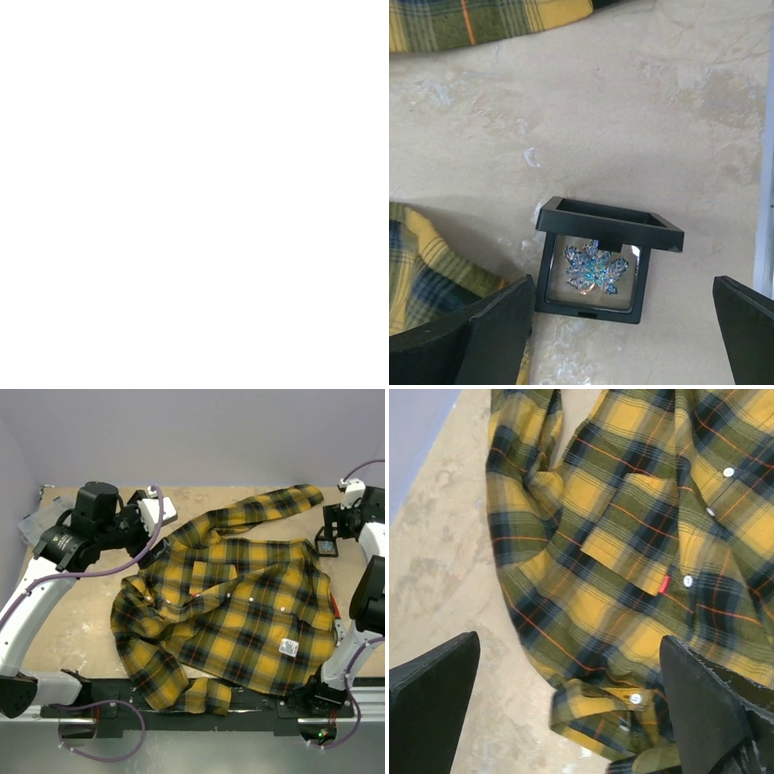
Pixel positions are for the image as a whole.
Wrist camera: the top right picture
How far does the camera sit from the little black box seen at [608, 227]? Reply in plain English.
The little black box seen at [608, 227] has a depth from the camera of 159mm.

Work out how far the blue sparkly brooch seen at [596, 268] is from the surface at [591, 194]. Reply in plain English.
The distance from the blue sparkly brooch seen at [596, 268] to the surface at [591, 194] is 50mm.

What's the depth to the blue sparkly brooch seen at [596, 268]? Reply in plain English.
Looking through the camera, the blue sparkly brooch seen at [596, 268] is about 230mm away.

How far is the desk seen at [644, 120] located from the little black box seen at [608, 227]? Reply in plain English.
Between the desk seen at [644, 120] and the little black box seen at [608, 227], the distance is 115mm.

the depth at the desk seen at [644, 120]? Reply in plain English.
The photo places the desk seen at [644, 120] at a depth of 246mm.

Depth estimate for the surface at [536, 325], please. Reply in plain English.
From where the picture was taken, the surface at [536, 325] is about 233mm away.

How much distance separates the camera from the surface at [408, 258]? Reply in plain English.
Measured from the camera, the surface at [408, 258] is 231mm away.

